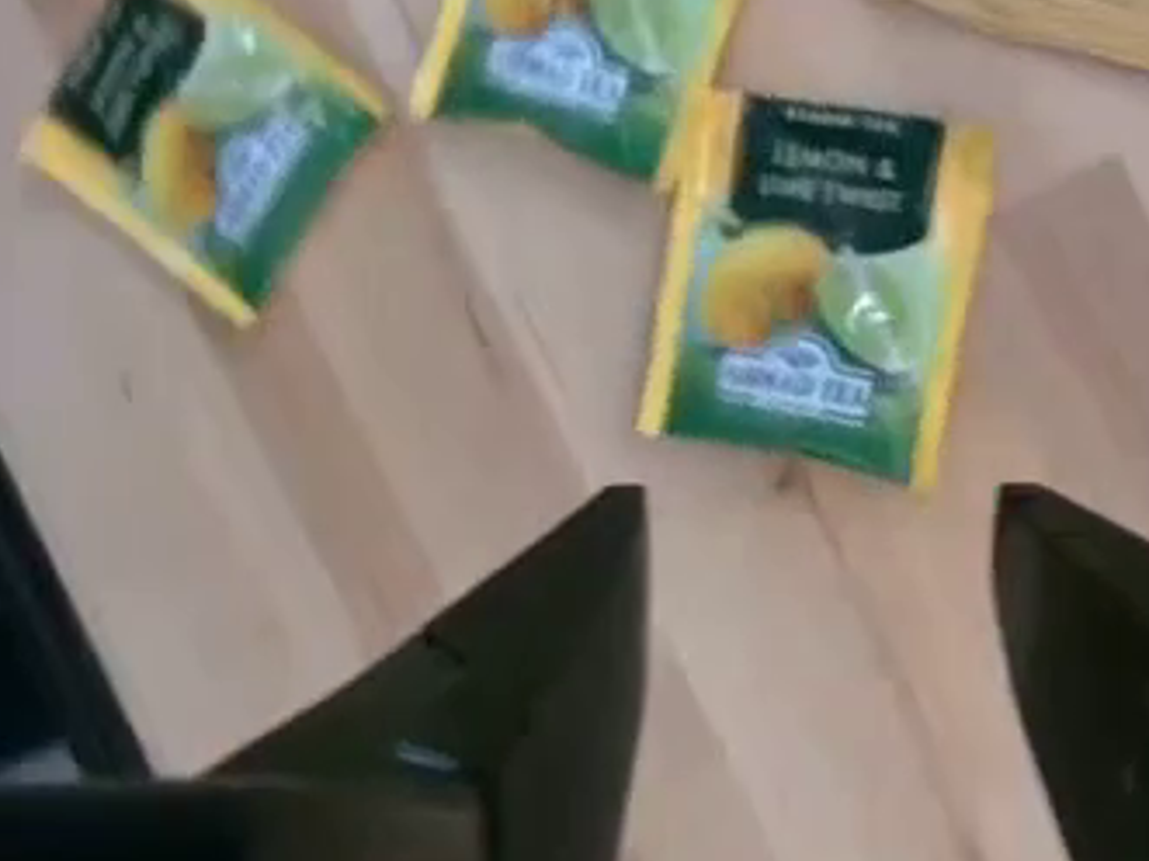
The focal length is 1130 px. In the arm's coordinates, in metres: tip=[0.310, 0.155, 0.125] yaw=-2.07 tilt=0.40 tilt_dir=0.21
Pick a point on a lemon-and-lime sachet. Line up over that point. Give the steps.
Lemon-and-lime sachet: pixel (814, 286)
Going straight down, the gripper lands at: (953, 403)
Offset right in the image: about -0.029 m
Offset up in the image: about 0.024 m
Image right, in the arm's axes = (cos(yaw), sin(yaw)) = (cos(-2.07), sin(-2.07)) = (-0.479, -0.878)
Image up, in the arm's axes = (-sin(yaw), cos(yaw)) = (0.878, -0.479)
Move = offset right * image right + offset up * image up = -0.029 * (-0.479, -0.878) + 0.024 * (0.878, -0.479) = (0.035, 0.014) m
New position = tip + move = (0.310, 0.155) + (0.035, 0.014) = (0.345, 0.169) m
Distance to move = sqrt(0.035^2 + 0.014^2) = 0.038 m
Lined up before the move (within 0.02 m)? 0.038 >= 0.02, so no
